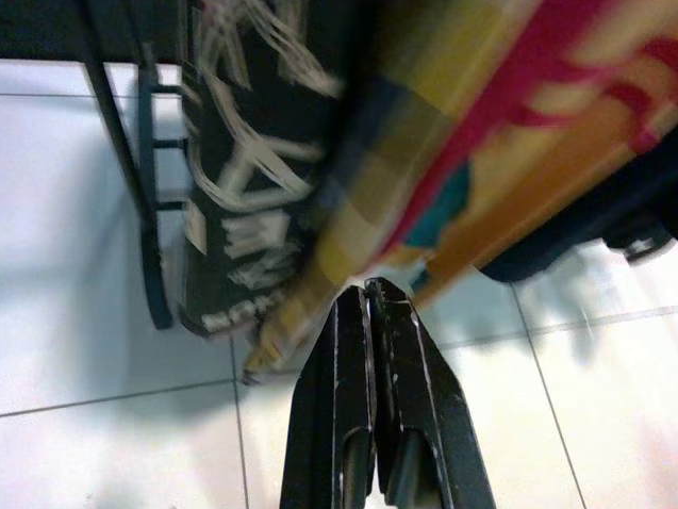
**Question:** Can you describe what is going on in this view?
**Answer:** A dark gripper points toward several pieces of colorful fabric that hang above a pale tiled floor. One is black with white printing, and others show yellow, red and orange. A dark metal frame stands at the left, and parts of the picture are blurry.

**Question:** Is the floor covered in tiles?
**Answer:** Yes, it is tiled.

**Question:** Could you work out the distance between the spot at pixel (47, 365) and the black printed shirt at (247, 158)? [cm] A rough figure will do.
**Answer:** Approx. 67 cm

**Question:** Depth check: is the black printed shirt at (247, 158) in front of the spot at pixel (579, 494) from the camera's point of view? Reply YES or NO.
**Answer:** YES

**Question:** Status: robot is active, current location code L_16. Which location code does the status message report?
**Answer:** The reported location code is L_16.

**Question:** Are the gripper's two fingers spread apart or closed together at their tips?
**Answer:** Closed together

